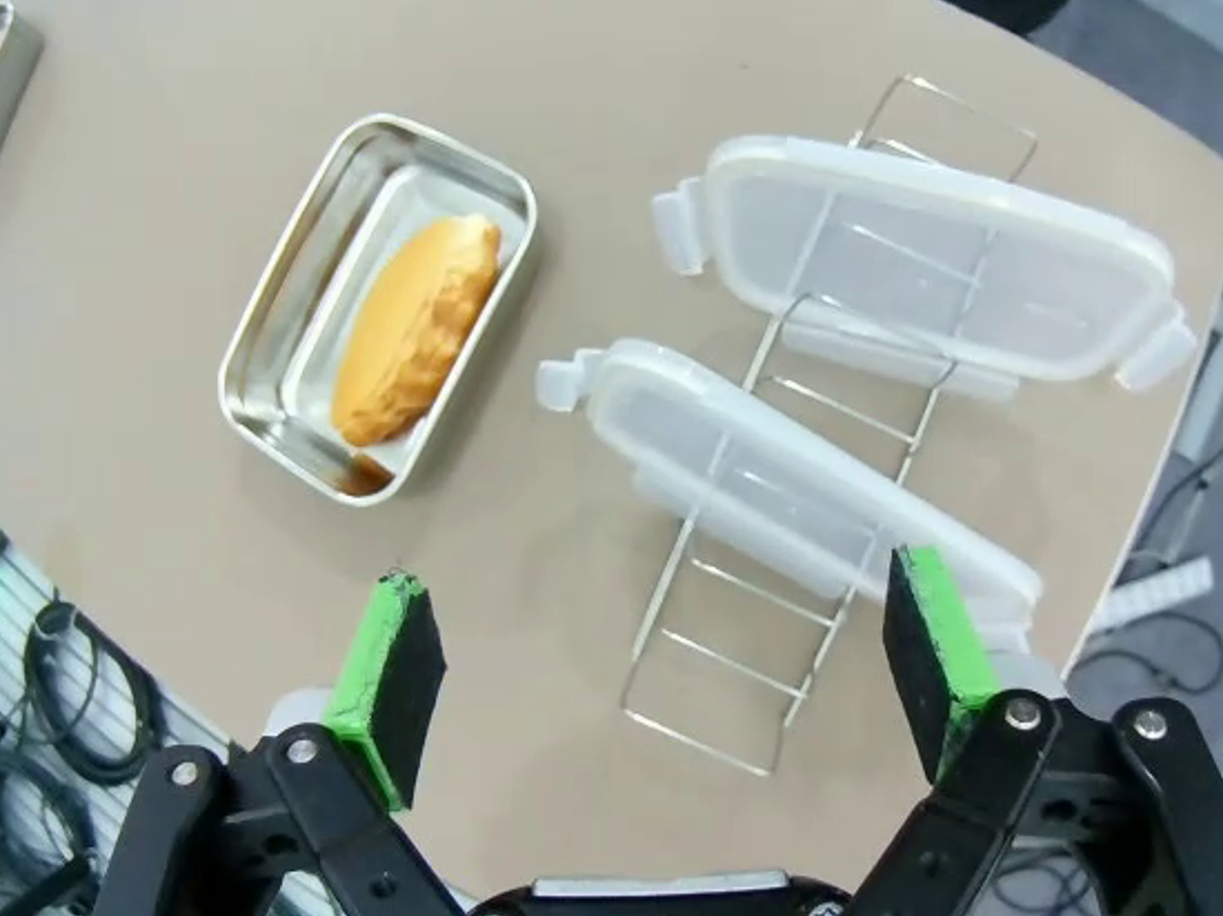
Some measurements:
- the bun length: 0.14 m
